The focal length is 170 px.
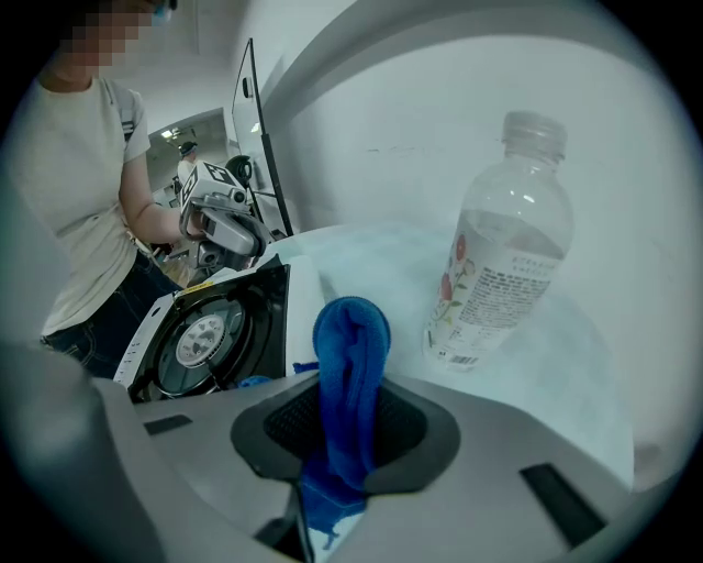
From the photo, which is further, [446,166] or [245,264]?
[446,166]

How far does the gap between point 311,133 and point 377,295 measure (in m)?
1.063

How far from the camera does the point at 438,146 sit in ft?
1.207

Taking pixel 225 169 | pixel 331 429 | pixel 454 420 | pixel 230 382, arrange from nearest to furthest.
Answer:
pixel 454 420 → pixel 331 429 → pixel 230 382 → pixel 225 169

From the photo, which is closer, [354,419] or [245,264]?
[354,419]

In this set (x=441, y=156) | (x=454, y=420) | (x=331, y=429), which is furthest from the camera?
(x=441, y=156)

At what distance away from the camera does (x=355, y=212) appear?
2.709ft

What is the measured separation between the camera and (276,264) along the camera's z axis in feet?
0.684

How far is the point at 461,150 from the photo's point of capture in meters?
0.326

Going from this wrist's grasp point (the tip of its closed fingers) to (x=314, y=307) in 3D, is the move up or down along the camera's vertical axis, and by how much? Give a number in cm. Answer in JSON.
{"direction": "up", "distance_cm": 3.1}

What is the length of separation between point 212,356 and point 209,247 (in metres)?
0.169

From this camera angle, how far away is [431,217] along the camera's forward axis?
51.3 cm

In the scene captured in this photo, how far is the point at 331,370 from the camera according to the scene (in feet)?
0.275

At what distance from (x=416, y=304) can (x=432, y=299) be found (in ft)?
0.100

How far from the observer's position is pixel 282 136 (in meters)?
1.010

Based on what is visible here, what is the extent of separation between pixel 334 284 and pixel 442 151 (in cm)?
49.3

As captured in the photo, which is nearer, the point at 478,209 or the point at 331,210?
the point at 478,209

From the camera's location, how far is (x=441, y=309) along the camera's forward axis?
142 mm

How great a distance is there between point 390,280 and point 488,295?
218 millimetres

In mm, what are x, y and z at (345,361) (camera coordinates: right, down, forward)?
(-3, 42, 88)

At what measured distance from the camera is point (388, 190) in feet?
1.970

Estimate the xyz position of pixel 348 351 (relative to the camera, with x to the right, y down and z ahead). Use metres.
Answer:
(-0.001, 0.037, 0.091)

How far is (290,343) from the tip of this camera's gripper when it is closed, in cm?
4.9

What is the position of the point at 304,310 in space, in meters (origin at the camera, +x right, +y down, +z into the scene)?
(-0.046, 0.024, 0.159)

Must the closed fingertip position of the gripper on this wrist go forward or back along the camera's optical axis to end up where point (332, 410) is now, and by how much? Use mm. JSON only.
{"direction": "back", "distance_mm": 32}

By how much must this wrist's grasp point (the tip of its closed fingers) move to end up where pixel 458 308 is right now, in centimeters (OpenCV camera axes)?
(8.9, -3.6, 0.8)

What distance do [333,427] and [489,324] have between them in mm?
130
